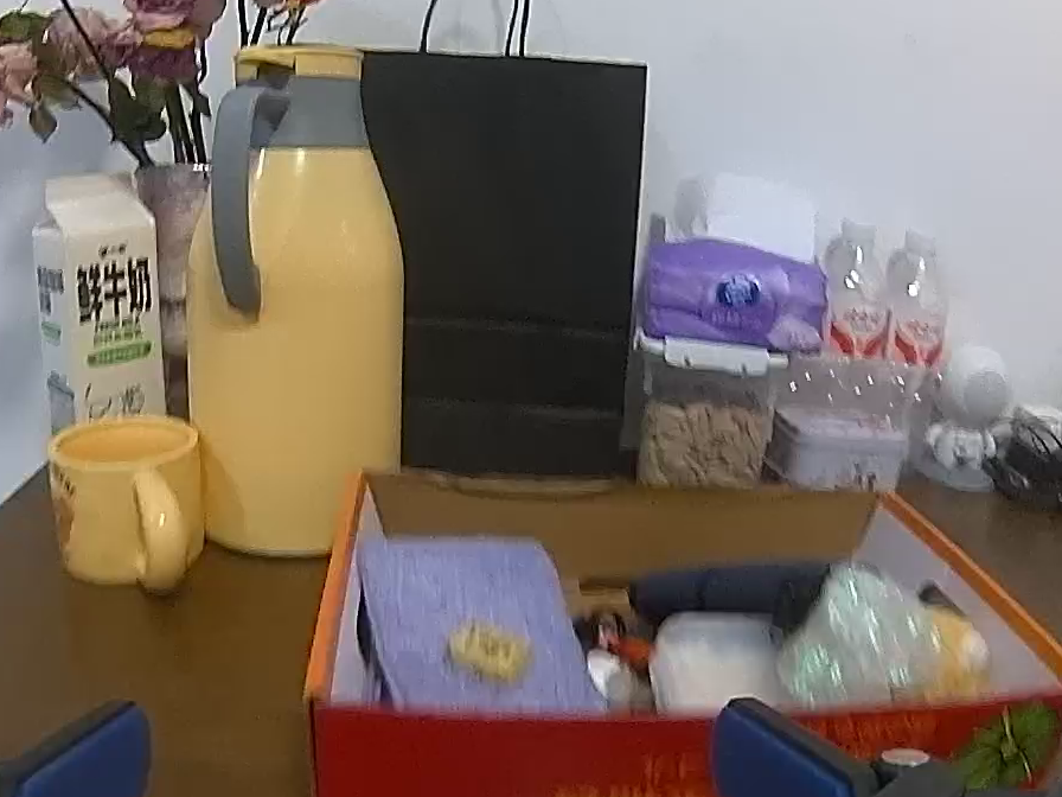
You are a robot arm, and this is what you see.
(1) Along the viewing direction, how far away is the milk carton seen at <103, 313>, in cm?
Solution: approx. 58.4 centimeters
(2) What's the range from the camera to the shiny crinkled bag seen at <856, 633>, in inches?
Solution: approx. 11.9 inches
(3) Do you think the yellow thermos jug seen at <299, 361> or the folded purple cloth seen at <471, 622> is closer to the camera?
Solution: the folded purple cloth
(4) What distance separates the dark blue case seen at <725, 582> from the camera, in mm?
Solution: approx. 404 millimeters
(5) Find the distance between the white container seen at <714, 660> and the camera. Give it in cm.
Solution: approx. 35.5 centimeters
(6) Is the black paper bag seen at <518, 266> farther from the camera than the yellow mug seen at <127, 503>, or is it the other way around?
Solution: the black paper bag
